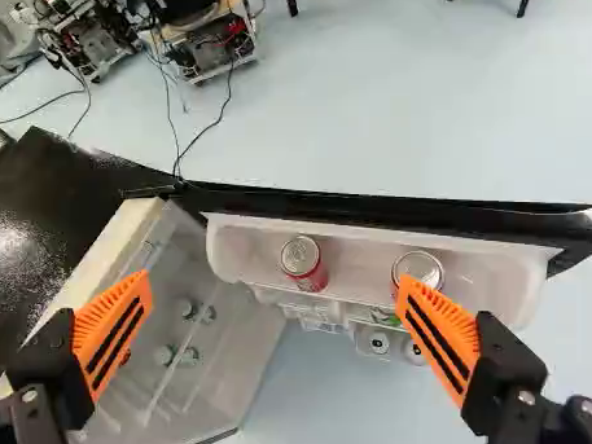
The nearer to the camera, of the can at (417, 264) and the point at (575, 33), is the can at (417, 264).
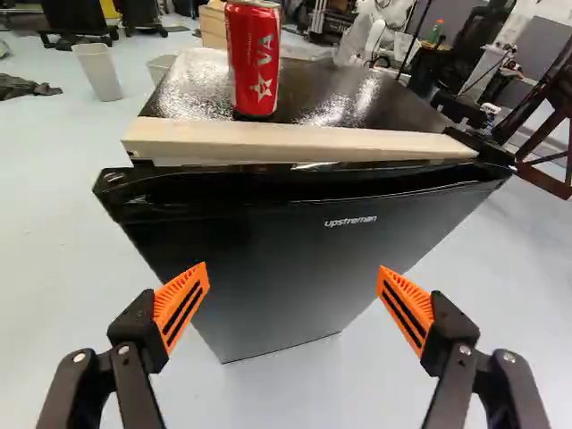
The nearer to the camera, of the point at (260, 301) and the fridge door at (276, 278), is the fridge door at (276, 278).
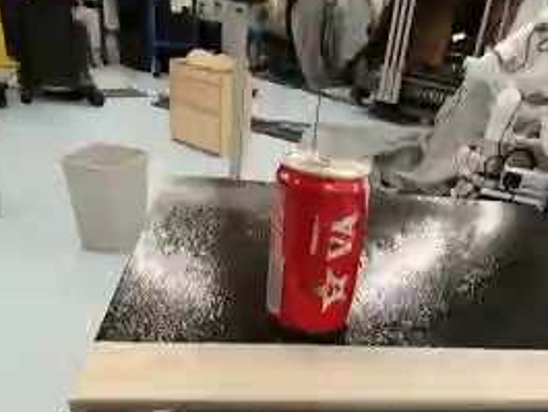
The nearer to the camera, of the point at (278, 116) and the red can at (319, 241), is the red can at (319, 241).
